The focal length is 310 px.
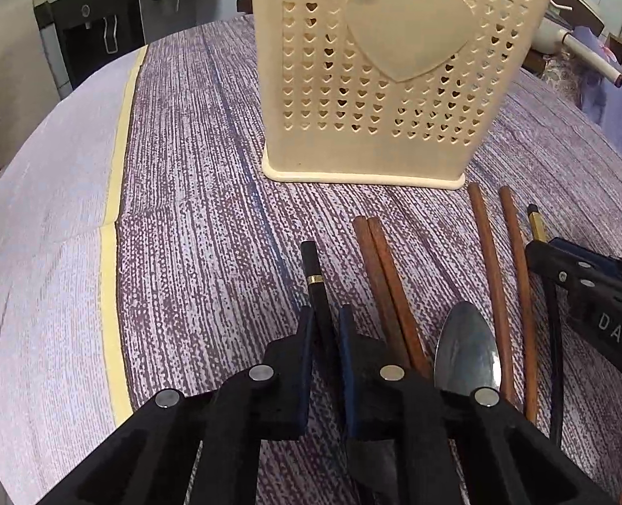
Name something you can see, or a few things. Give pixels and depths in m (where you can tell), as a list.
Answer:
- round table (204,210): 0.163 m
- cream utensil holder (389,66): 0.114 m
- thin gold ring (314,280)
- metal spoon (467,349): 0.108 m

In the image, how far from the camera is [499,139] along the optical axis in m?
0.22

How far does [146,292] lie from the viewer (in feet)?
0.44

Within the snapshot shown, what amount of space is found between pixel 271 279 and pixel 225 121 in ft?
0.46

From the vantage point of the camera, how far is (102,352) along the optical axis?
0.12 m

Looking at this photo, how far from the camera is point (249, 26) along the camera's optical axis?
0.36m

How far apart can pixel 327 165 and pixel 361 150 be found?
0.071ft

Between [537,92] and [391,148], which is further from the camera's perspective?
[537,92]

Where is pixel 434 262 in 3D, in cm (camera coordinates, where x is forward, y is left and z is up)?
(14.9, -6.3, -0.6)

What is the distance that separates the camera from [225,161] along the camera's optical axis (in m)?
0.18

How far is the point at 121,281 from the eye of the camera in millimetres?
136

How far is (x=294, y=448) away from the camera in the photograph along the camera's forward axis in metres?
0.10

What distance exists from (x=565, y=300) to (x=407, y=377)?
0.14 meters

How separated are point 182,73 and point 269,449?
33.1 centimetres

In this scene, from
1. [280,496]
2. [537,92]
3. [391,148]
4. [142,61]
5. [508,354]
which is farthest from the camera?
[537,92]

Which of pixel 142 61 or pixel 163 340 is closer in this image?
pixel 163 340

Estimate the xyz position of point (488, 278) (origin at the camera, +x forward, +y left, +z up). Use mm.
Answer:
(143, -94, -15)

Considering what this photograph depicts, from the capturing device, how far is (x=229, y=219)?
16.0 centimetres
